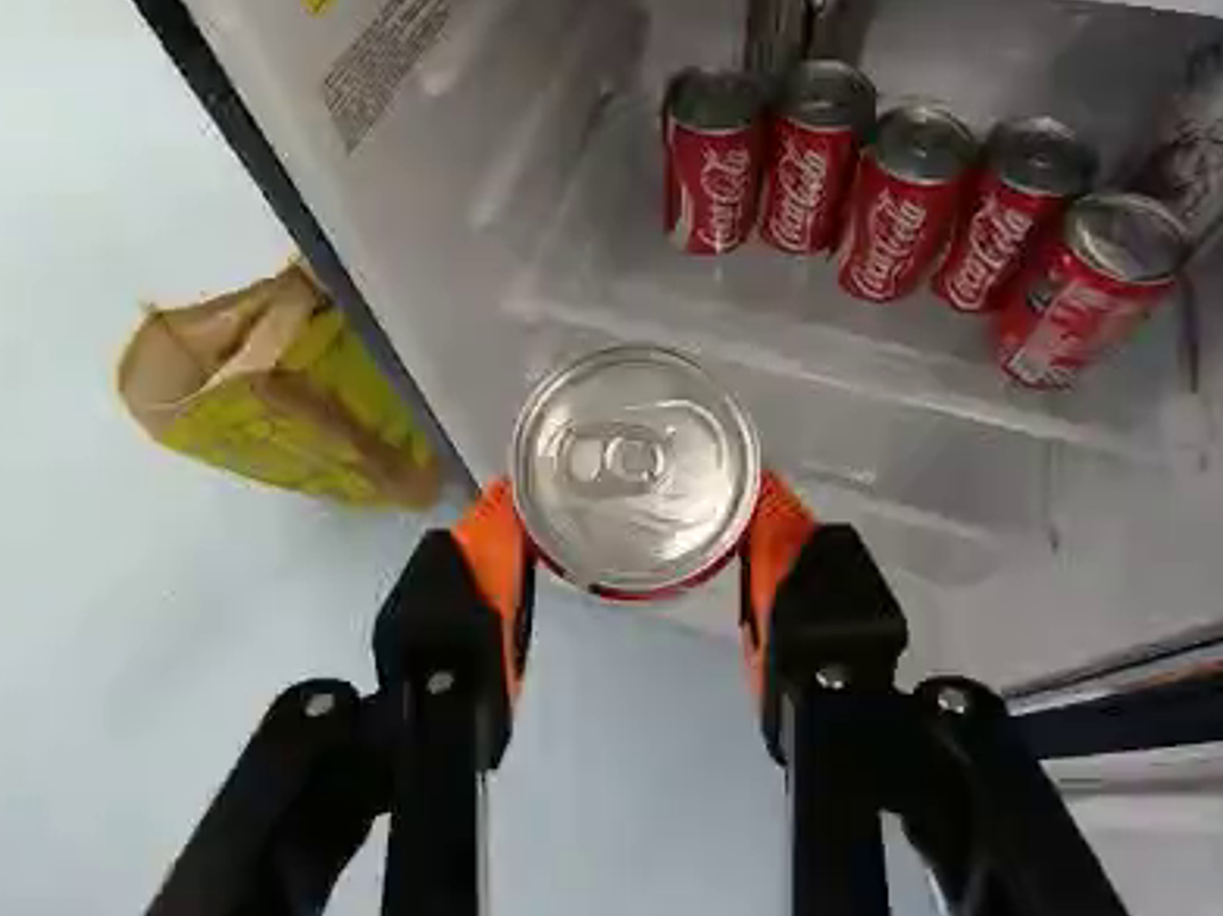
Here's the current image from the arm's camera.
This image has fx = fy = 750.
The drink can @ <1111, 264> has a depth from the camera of 13.1 inches.
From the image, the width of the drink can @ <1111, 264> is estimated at 2.1 inches.
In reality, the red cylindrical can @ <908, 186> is 2.1 inches wide.
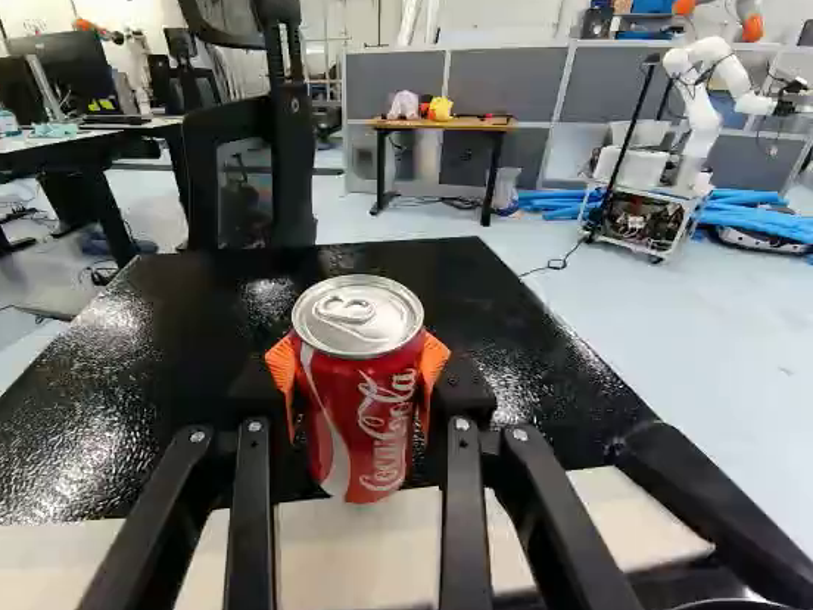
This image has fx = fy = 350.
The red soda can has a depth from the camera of 5.3 inches.
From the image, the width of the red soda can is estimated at 1.8 inches.
